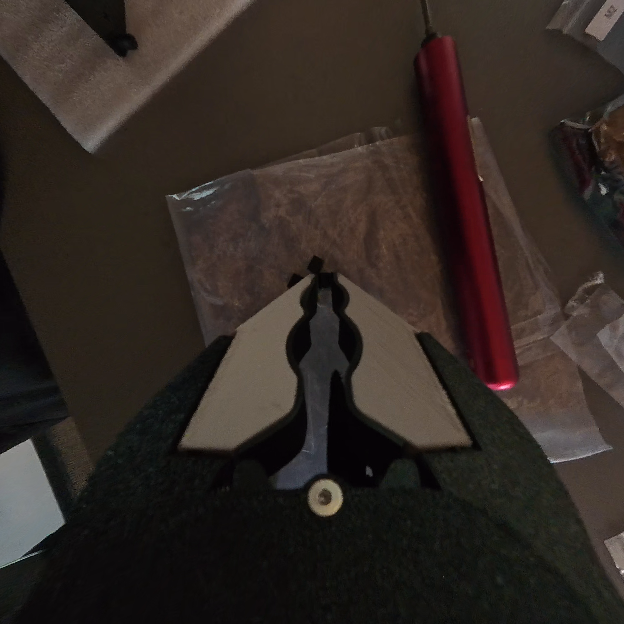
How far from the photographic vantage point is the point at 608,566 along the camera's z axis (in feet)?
0.45

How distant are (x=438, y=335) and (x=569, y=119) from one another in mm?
119

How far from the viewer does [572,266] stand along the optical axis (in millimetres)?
140

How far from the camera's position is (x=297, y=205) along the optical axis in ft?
0.51

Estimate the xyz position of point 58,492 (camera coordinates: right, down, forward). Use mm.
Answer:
(-883, 633, 1116)

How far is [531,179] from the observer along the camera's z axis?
143mm

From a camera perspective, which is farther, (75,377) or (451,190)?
(75,377)

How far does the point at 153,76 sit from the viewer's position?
16.2 cm

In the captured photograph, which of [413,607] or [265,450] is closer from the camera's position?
[413,607]

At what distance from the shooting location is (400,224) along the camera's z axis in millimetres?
150

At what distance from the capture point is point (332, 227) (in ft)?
0.50

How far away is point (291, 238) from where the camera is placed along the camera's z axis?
0.509 ft

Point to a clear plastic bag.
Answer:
(339, 202)

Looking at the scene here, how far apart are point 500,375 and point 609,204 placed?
96 mm

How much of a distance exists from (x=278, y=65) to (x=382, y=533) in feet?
0.66

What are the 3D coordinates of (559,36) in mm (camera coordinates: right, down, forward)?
(126, -139, 141)

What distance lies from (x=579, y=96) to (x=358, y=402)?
7.52 inches

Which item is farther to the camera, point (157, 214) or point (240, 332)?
point (157, 214)

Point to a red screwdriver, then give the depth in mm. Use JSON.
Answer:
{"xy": [461, 202], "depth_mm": 132}
